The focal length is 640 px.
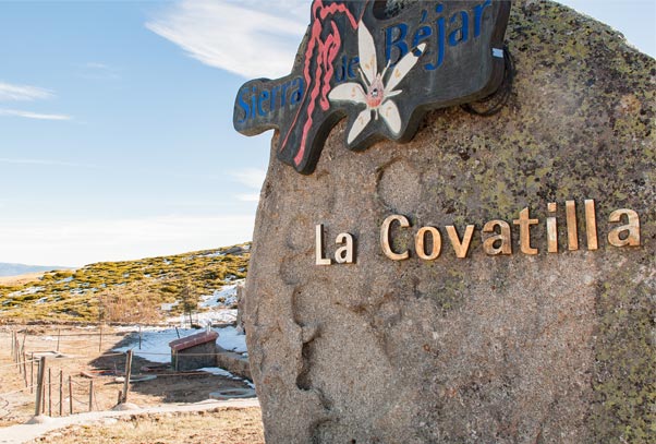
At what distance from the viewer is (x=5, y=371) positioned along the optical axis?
14.9 m

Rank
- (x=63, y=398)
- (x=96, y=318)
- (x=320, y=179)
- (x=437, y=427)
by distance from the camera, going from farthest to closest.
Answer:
(x=96, y=318)
(x=63, y=398)
(x=320, y=179)
(x=437, y=427)

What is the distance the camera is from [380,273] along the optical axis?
14.3 feet

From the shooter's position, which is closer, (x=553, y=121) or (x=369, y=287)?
(x=553, y=121)

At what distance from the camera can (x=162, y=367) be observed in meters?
16.6

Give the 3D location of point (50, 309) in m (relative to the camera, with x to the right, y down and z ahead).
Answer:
(-14.71, 4.62, 33.88)

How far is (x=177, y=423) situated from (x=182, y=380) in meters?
6.44

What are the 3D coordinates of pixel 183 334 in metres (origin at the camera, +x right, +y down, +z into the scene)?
(-4.84, 3.76, 21.39)

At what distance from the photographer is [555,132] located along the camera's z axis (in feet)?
11.9

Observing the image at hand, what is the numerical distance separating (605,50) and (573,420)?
2.03 meters

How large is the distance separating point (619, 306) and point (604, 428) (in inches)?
25.2

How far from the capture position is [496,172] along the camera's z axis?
3824 millimetres

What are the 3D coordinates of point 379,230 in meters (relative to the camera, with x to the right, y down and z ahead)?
(0.36, 0.06, 4.42)

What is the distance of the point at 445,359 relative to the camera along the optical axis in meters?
3.96

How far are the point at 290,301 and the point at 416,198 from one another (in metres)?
1.39

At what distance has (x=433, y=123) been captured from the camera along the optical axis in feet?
13.7

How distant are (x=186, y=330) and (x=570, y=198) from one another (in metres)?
20.0

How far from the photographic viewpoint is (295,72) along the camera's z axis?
5.27 metres

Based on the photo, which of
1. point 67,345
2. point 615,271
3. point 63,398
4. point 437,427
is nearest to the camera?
point 615,271

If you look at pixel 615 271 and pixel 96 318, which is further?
pixel 96 318

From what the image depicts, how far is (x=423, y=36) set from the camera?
4.07 meters

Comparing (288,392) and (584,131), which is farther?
(288,392)

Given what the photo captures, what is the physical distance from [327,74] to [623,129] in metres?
2.23
